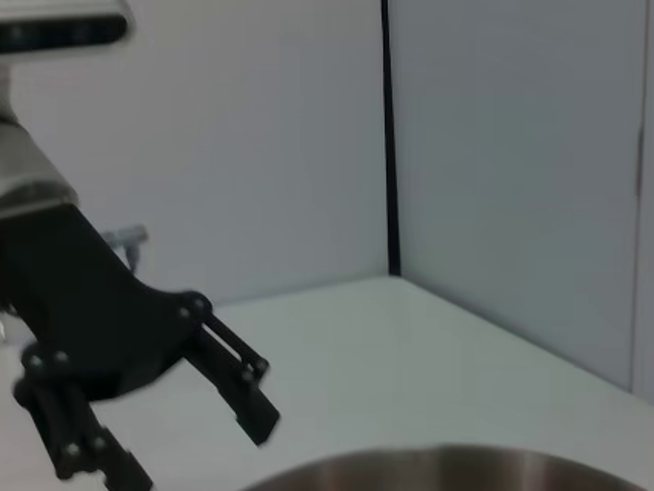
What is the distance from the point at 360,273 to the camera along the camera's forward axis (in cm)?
104.8

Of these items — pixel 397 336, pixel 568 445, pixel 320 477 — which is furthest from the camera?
pixel 397 336

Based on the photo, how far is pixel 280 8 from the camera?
94.5 cm

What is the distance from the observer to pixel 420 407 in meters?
0.697

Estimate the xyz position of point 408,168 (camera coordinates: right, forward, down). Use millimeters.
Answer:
(88, 1006, -83)

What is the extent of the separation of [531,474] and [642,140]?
32.7 centimetres

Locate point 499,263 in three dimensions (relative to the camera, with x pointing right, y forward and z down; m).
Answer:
(0.160, 0.858, 0.017)

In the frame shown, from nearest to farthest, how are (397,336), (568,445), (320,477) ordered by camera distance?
(320,477)
(568,445)
(397,336)

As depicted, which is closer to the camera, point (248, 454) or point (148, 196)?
point (248, 454)

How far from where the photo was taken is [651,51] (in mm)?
637

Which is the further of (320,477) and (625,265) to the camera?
(625,265)

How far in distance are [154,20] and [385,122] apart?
26.8 centimetres

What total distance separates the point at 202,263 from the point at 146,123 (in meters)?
0.152

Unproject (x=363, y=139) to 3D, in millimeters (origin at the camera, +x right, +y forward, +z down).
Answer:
(40, 1014, -115)

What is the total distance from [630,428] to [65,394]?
409 mm

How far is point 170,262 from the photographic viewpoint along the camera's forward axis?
3.128ft

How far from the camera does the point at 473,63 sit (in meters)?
0.853

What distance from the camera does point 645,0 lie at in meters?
0.636

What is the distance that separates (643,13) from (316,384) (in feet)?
1.223

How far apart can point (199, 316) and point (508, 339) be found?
45.3cm

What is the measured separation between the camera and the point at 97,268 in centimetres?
42.7

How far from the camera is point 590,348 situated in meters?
0.745
